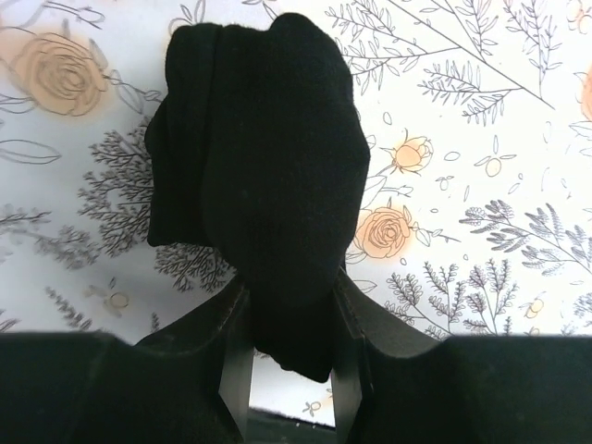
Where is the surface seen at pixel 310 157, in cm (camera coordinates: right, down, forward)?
(0.4, -2.0, 10.4)

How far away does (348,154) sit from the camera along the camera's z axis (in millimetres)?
107

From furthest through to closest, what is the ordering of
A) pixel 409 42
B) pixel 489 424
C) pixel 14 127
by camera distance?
1. pixel 409 42
2. pixel 14 127
3. pixel 489 424

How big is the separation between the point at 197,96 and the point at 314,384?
158mm

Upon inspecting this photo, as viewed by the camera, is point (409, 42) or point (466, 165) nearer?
point (409, 42)

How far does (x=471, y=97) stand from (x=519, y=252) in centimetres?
9.4

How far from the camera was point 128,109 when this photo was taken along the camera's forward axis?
135 mm

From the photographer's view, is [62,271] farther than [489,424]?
Yes

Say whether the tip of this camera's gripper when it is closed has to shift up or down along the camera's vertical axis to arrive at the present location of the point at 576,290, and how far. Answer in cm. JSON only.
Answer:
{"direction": "down", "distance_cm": 2.1}

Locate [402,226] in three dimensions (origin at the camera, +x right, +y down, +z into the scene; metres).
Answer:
(0.052, 0.000, 0.179)

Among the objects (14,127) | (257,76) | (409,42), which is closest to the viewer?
(257,76)

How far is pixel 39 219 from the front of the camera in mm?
139

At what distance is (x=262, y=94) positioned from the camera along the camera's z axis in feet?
0.34

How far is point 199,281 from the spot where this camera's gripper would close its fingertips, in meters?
0.04

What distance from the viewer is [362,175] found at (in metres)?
0.11

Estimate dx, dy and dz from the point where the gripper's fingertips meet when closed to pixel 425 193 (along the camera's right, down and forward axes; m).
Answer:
(0.064, -0.035, 0.027)

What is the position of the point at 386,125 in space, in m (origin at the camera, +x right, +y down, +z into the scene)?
(0.040, -0.045, 0.161)

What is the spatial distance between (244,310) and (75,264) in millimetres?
93

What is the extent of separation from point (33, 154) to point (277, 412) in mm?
167

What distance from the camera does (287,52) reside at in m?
0.10

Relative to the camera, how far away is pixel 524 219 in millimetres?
196

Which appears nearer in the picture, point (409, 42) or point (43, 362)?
point (43, 362)

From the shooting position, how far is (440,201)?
7.07 inches

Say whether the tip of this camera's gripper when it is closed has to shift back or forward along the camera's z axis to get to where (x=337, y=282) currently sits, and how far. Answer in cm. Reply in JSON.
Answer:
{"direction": "back", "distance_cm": 3.0}

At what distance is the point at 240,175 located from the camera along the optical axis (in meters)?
0.10

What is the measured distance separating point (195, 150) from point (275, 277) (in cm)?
4.6

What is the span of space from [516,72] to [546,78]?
0.02m
